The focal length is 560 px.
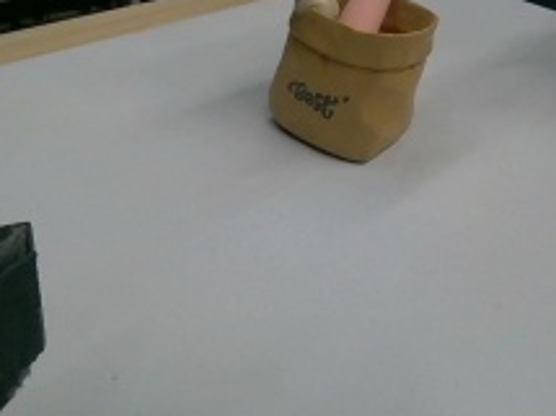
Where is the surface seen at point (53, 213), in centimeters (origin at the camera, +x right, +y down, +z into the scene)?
(-10.7, 0.2, 26.3)

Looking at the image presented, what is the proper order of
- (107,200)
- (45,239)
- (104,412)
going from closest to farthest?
(104,412), (45,239), (107,200)

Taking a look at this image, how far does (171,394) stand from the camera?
198mm

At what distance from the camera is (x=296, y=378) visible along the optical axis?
0.688 ft

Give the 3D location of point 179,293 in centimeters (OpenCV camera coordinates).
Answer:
(-4.1, 3.6, 23.5)

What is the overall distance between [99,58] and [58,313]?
232mm

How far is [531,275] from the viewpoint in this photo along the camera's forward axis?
0.888ft

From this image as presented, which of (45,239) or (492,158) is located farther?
(492,158)

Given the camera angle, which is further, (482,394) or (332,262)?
(332,262)

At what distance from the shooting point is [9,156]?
293 mm

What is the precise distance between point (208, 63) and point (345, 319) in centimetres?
24.2

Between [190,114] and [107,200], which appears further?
[190,114]

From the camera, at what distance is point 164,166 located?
30.2 cm

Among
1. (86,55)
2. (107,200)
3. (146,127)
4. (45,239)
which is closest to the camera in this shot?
(45,239)

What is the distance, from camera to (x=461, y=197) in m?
0.312

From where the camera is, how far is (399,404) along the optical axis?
207mm

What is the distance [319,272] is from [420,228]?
0.066m

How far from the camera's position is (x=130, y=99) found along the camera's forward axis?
1.159 ft

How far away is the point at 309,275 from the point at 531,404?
101 mm

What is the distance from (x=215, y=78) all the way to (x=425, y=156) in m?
0.152

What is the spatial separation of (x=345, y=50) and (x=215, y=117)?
9.9 cm

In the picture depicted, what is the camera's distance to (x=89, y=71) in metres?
0.378

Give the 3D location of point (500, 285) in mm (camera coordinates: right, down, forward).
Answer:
(103, 36, 262)
